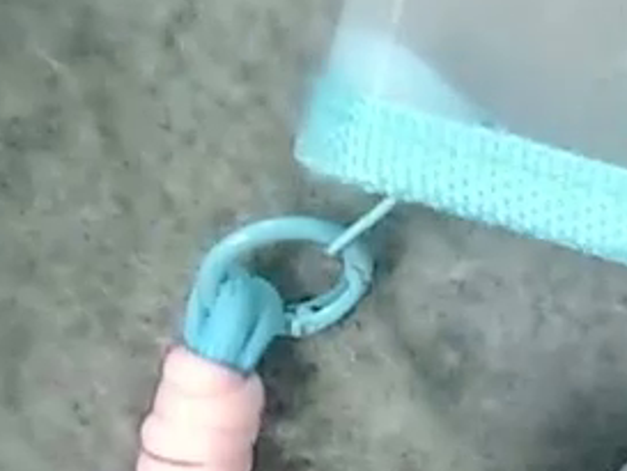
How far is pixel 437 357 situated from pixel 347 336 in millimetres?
13

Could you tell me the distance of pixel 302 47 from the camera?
147 millimetres

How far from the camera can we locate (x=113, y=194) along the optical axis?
0.153 metres

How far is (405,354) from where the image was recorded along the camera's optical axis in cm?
15.0

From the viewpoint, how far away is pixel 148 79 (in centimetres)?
15.0

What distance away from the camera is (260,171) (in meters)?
0.149

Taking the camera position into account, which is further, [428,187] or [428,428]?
[428,428]

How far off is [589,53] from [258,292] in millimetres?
56

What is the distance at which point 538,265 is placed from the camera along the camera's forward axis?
5.72 inches

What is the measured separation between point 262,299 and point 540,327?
40 mm

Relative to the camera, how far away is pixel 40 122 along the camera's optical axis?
15.3 centimetres

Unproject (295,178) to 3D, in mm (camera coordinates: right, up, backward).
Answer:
(-2, 8, -149)

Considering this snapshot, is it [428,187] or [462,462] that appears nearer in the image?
[428,187]

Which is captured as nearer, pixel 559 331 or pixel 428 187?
pixel 428 187

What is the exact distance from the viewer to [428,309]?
148 mm

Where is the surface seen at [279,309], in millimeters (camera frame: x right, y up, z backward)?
(-5, -10, -146)

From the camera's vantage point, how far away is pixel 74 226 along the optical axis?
154mm

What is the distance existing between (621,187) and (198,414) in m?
0.064

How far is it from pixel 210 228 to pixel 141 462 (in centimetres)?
3.4

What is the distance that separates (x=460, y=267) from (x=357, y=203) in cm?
1.7

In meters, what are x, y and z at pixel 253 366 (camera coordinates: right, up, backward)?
(-0.008, -0.018, -0.146)
